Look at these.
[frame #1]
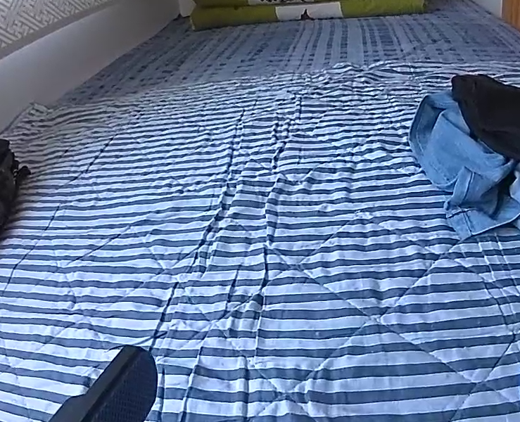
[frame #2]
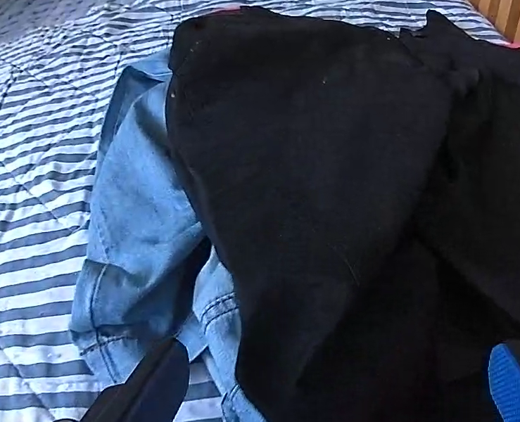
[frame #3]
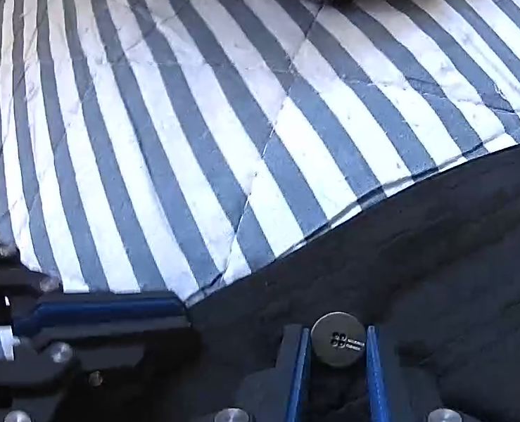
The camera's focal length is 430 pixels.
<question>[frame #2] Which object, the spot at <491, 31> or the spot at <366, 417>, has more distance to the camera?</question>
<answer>The spot at <491, 31>.</answer>
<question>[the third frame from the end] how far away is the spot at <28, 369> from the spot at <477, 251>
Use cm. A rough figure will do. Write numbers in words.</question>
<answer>Forty-six centimetres.</answer>
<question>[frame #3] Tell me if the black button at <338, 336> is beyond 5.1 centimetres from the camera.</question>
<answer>Yes.</answer>
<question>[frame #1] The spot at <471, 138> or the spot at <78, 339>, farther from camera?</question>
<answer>The spot at <471, 138>.</answer>
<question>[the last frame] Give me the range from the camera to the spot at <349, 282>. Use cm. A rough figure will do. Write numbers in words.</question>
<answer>Thirteen centimetres.</answer>
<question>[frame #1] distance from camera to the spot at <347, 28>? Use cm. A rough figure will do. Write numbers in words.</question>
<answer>One hundred twenty-five centimetres.</answer>
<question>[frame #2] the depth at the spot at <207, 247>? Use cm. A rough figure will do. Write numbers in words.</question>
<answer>Twenty-four centimetres.</answer>
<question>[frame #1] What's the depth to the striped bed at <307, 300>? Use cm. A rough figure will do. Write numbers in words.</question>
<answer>Thirty-eight centimetres.</answer>
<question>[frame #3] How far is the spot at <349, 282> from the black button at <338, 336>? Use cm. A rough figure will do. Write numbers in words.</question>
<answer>Two centimetres.</answer>
